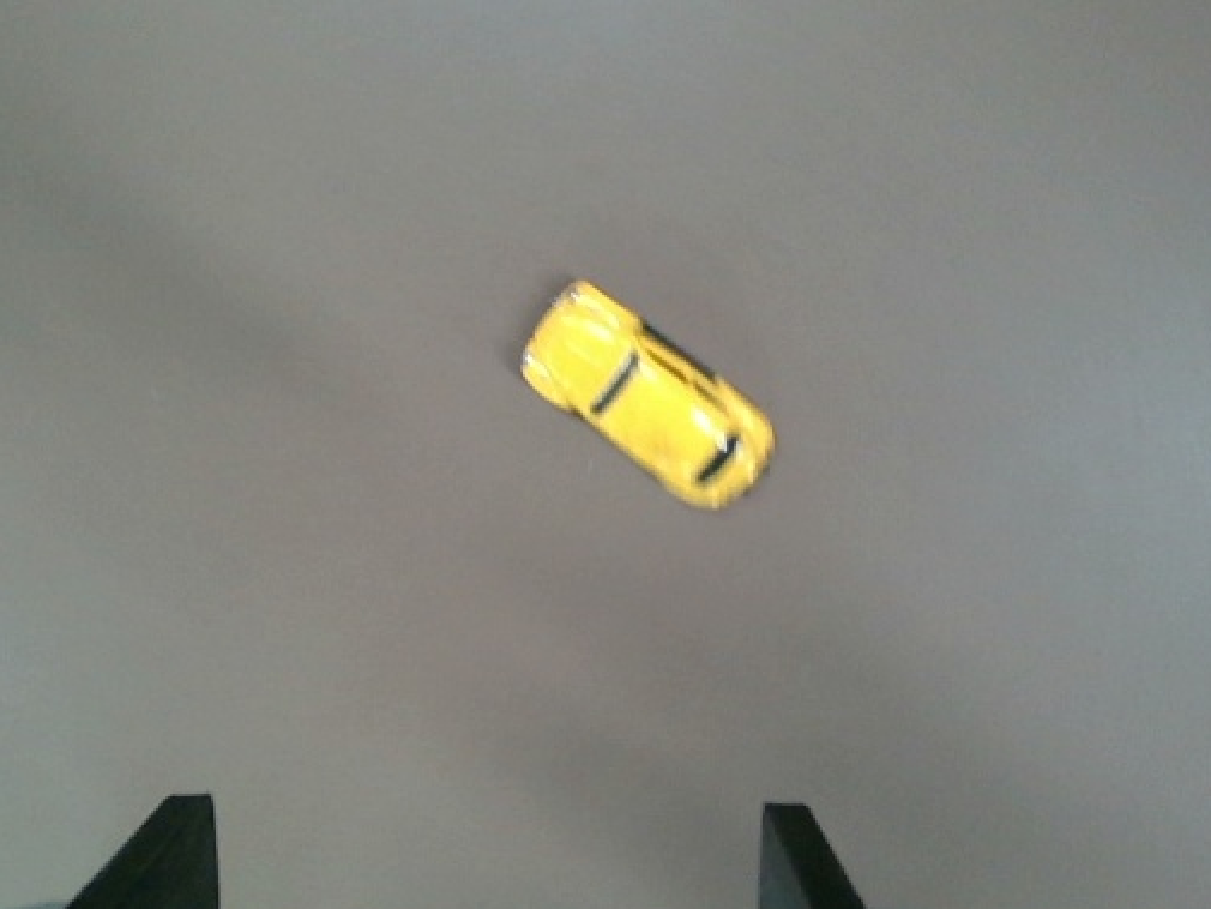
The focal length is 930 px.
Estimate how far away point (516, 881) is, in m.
0.449
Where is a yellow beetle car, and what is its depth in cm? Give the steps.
Location: (595, 358)
Edge pixels: (542, 320), (756, 479)
Apparent size = sqrt((756 - 542)^2 + (479 - 320)^2) = 267 px
Physical size ≈ 10.4 cm
Distance from the camera = focal length * physical size / apparent size = 930 * 10.4 / 267 = 36.2 cm
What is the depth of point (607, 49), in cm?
35.2
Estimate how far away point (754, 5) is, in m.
0.342
